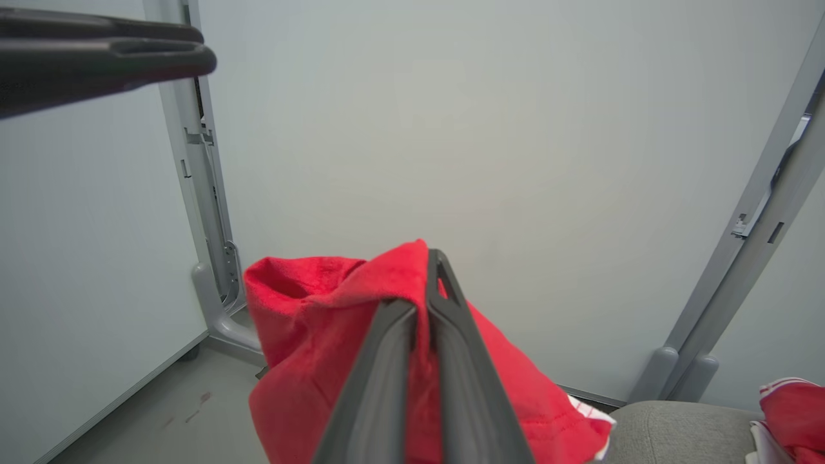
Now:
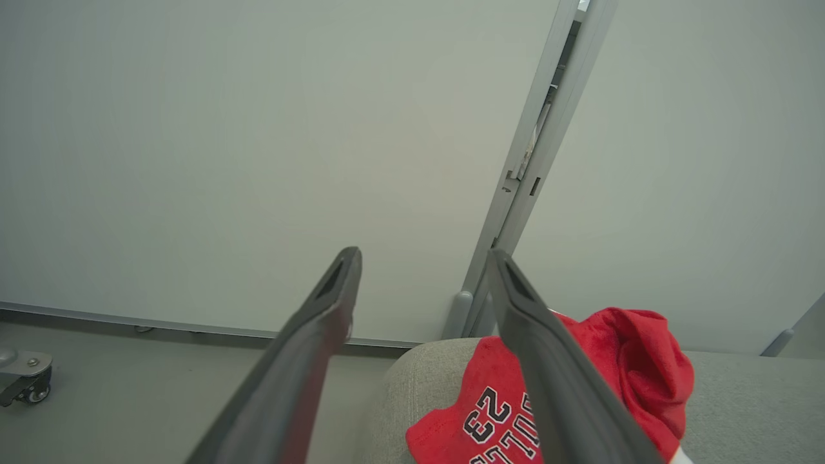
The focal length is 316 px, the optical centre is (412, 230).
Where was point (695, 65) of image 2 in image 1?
out of view
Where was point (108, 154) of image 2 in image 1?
[353, 197]
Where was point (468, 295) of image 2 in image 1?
[672, 352]
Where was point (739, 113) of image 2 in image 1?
out of view
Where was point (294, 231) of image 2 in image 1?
[489, 266]
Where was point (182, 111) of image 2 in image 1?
[412, 164]
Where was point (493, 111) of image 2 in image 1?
[723, 150]
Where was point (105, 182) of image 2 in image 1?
[347, 218]
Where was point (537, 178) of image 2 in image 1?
[780, 223]
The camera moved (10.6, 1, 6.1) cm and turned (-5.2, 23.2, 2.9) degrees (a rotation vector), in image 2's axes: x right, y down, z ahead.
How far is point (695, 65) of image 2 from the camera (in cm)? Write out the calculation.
In image 1: out of view, so can't triangulate
Estimated depth ~ 48.9 cm
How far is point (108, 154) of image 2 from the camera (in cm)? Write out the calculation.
In image 1: (353, 197)
Lens distortion: too large to triangulate
Estimated depth ~ 46.4 cm
